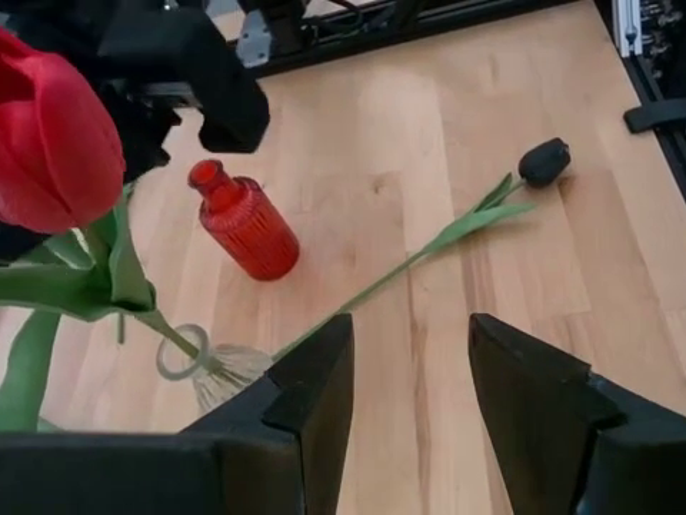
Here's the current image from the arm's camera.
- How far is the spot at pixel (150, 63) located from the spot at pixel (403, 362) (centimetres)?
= 27.6
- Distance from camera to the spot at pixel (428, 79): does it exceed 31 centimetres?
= yep
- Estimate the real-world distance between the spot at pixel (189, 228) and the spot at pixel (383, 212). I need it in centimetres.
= 22.3
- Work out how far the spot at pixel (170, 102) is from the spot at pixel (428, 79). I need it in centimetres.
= 39.6
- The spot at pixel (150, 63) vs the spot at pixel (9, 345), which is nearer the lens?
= spot at pixel (150, 63)
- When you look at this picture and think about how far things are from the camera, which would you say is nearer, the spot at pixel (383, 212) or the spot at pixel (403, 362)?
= spot at pixel (403, 362)
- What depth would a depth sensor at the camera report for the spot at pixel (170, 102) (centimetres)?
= 20.1
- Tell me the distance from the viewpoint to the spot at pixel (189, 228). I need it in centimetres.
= 52.4
